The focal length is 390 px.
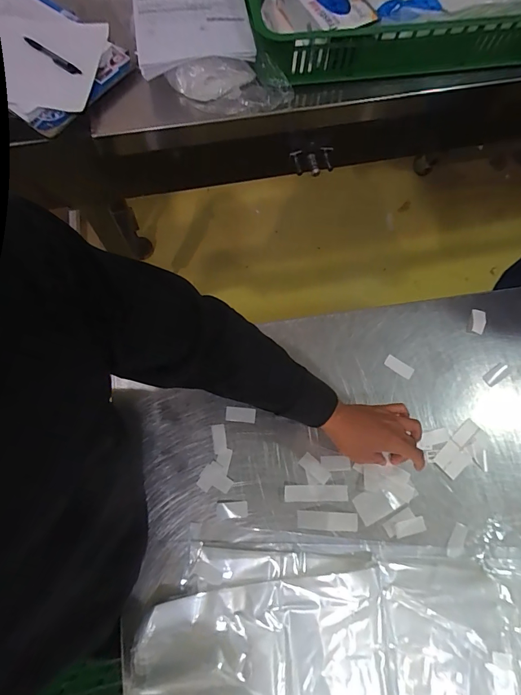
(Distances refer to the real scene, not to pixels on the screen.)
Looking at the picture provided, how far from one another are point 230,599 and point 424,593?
25.6cm

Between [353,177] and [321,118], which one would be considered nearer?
[321,118]

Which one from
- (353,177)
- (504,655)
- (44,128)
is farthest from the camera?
(353,177)

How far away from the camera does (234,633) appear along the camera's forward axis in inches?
19.16

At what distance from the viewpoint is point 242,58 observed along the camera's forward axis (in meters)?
0.658

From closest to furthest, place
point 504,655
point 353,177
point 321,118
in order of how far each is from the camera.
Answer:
point 504,655 < point 321,118 < point 353,177

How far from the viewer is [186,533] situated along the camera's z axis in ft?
1.741

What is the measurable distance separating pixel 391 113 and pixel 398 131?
6.3cm

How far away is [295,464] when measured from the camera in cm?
56.4

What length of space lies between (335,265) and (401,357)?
1131mm

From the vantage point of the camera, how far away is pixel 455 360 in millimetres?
627

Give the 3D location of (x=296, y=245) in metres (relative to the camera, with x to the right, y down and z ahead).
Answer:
(0.151, -0.430, 1.633)

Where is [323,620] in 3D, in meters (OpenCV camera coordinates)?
(0.080, 0.346, 0.489)

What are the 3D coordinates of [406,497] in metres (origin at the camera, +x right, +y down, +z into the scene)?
(0.211, 0.216, 0.556)

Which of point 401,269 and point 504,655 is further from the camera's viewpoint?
point 401,269

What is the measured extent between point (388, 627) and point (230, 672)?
20.8cm

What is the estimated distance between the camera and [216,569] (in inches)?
20.13

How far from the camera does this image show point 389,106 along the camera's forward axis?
76.1cm

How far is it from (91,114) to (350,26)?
0.471m

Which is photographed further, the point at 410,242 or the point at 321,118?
the point at 410,242

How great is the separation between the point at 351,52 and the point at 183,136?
0.329m

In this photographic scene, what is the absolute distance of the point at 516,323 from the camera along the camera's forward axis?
25.35 inches

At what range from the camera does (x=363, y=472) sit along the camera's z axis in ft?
1.850
